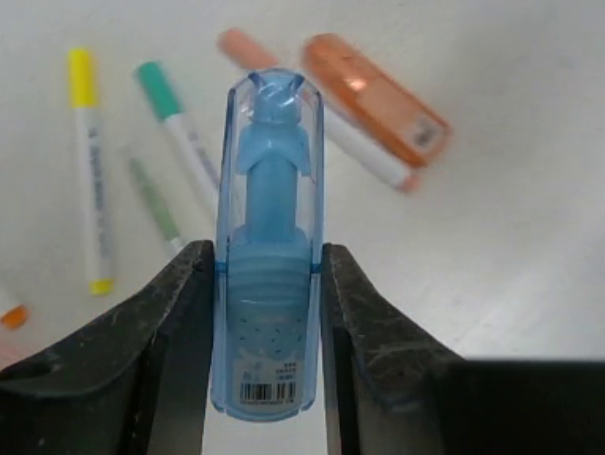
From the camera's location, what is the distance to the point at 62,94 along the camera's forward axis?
31.0 cm

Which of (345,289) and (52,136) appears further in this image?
(52,136)

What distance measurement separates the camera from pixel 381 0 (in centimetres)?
32.0

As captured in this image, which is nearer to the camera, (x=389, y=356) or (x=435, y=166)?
(x=389, y=356)

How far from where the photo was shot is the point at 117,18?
0.313 metres

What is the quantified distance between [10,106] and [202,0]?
0.369ft

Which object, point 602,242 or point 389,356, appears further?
point 602,242

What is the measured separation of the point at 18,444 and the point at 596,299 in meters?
0.322

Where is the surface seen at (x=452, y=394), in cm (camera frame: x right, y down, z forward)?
(0.9, 1.0, 3.7)

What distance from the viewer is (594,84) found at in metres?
0.324

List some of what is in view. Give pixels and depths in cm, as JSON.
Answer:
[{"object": "light blue highlighter", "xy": [267, 255], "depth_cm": 14.0}]

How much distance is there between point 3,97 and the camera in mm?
309

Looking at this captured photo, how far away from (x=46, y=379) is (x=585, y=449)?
58 millimetres

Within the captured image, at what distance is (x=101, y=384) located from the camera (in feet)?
0.217

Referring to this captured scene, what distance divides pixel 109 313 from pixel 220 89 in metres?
0.231

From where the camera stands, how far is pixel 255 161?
13.8 centimetres

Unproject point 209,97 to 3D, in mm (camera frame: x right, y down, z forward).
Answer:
(-48, -67, 314)

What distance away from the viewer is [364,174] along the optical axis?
317 millimetres
